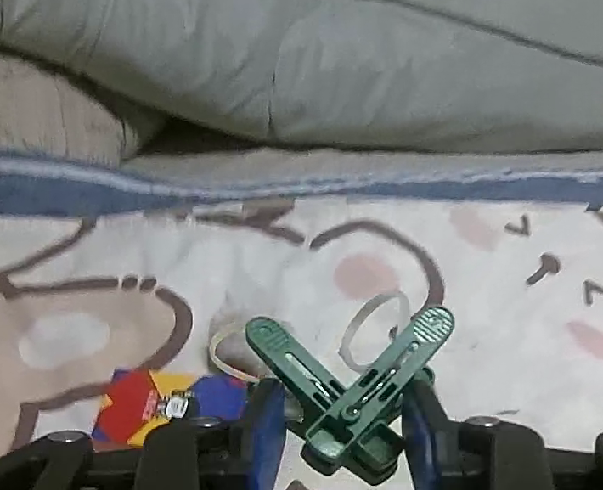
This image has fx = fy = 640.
Q1. What's the camera-distance offset of the grey duvet near (390,35) beyond the card box near (150,401) in centimeters? No need to be exact. Return JSON.
A1. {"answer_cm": 32}

Q2. How far away does pixel (539,391) sit from the point where this was shot in centimeters? No need to be exact. Return JSON.
A2. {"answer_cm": 38}

Q3. I need to know which of pixel (398,235) and pixel (42,64) is farther from the camera. Return JSON.
A3. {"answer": "pixel (42,64)"}

Q4. how far away is pixel (295,475) from the camera in this shot
Give it in centimeters. No need to be exact. Return JSON.
A4. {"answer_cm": 33}

Q5. Check whether pixel (149,419) lies at a greater depth than pixel (286,194). Return JSON.
A5. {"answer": false}

Q6. Depth reading at pixel (397,251) in centimeters? No need to be exact. Return JSON.
A6. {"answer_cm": 47}

